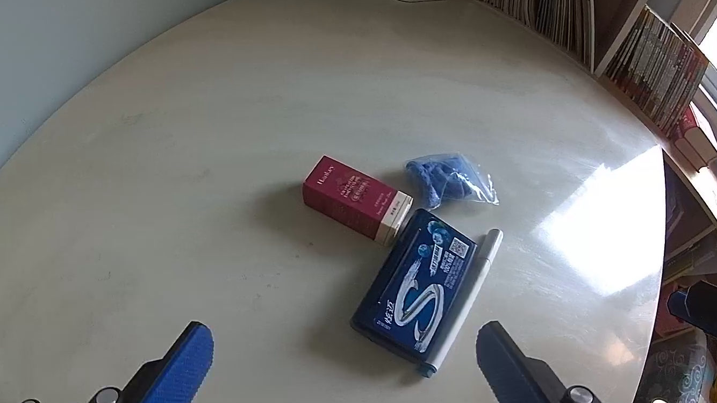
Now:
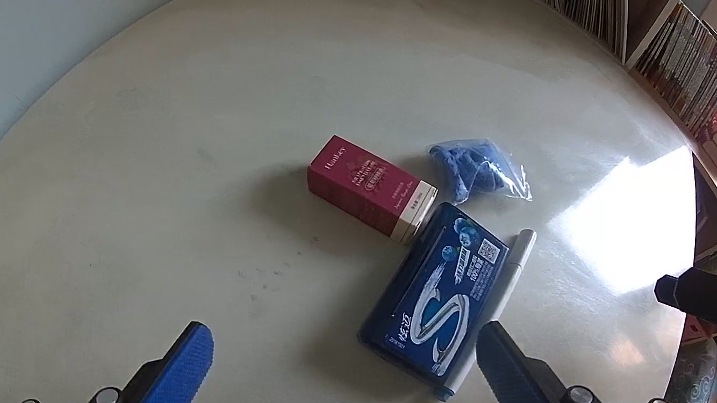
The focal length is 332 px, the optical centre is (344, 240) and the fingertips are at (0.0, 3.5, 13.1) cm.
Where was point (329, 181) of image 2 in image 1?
[321, 195]
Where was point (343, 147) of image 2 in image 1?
[332, 165]
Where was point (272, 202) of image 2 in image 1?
[273, 215]
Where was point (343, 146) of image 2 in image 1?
[332, 165]
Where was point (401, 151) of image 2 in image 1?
[382, 167]
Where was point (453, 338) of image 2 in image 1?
[431, 320]
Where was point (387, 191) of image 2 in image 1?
[370, 201]
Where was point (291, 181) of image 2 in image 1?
[288, 196]
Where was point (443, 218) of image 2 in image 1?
[418, 222]
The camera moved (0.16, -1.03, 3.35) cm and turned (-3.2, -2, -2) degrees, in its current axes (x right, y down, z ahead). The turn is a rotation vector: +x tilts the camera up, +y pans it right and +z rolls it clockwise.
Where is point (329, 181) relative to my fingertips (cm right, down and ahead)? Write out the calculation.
In image 1: (321, 195)
Lens distortion: small
Corrected for the turn = (321, 195) rotated by (3.2, 2, 2) degrees = (334, 175)
Parallax in y = 175 - 181 = -6 px, too small to triangulate
Depth by eye ≈ 17.9 cm
Right of the camera = (x - centre x) · depth / focal length = (329 - 344) · 17.9 / 332 = -0.8 cm
Down from the camera = (y - centre y) · depth / focal length = (181 - 240) · 17.9 / 332 = -3.2 cm
From the fingertips = (right, down, depth) - fingertips = (-0.8, -3.2, 17.9) - (0.0, 3.5, 13.1) = (-0.8, -6.7, 4.8) cm
If I closed now, would that point be between the fingertips? no
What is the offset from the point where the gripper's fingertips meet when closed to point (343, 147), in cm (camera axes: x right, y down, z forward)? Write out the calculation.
In image 1: (332, 165)
Lens distortion: small
Corrected for the turn = (332, 165) rotated by (3.2, 2, 2) degrees = (346, 145)
Parallax in x = 346 - 343 = 3 px, too small to triangulate
Depth by eye ≈ 18.5 cm
Right of the camera = (x - centre x) · depth / focal length = (343 - 344) · 18.5 / 332 = -0.1 cm
Down from the camera = (y - centre y) · depth / focal length = (147 - 240) · 18.5 / 332 = -5.2 cm
From the fingertips = (right, down, depth) - fingertips = (-0.1, -5.2, 18.5) - (0.0, 3.5, 13.1) = (-0.1, -8.7, 5.4) cm
If I closed now, would that point be between the fingertips? no
